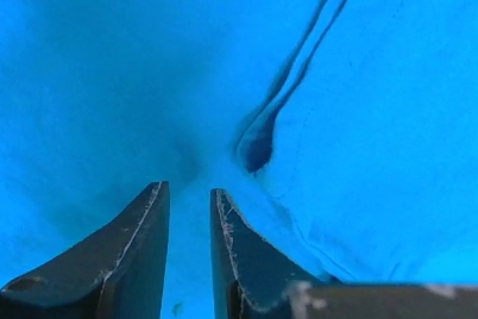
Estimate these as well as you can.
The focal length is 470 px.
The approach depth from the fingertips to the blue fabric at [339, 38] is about 0.052 metres.
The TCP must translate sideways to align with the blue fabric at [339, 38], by 0.052 metres to the right.
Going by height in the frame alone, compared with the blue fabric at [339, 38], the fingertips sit lower.
